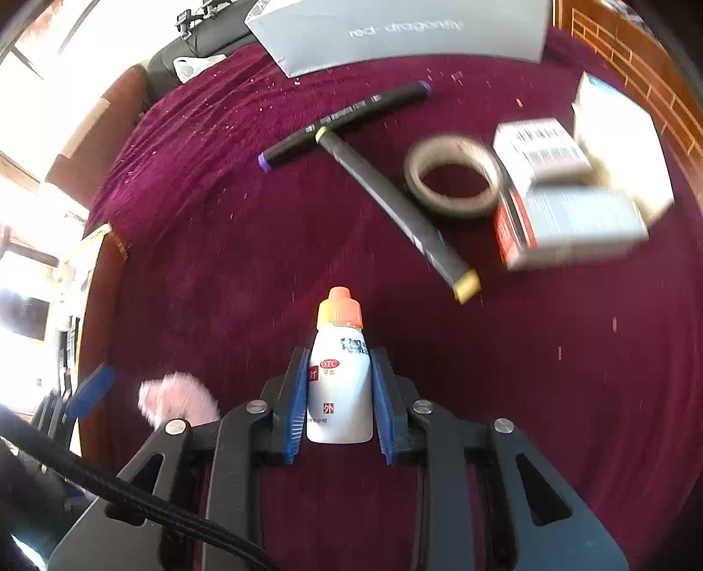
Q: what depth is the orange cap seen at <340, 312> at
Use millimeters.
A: It's about 117 millimeters away.
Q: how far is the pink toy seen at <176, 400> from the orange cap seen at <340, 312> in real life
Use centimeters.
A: Roughly 11.3 centimeters.
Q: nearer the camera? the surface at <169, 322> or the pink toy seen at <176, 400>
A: The pink toy seen at <176, 400> is the nearer one.
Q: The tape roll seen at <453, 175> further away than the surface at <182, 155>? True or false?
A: false
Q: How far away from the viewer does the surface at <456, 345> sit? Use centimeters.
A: I'd say 11.7 centimeters.
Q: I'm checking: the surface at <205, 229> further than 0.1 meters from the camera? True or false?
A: true
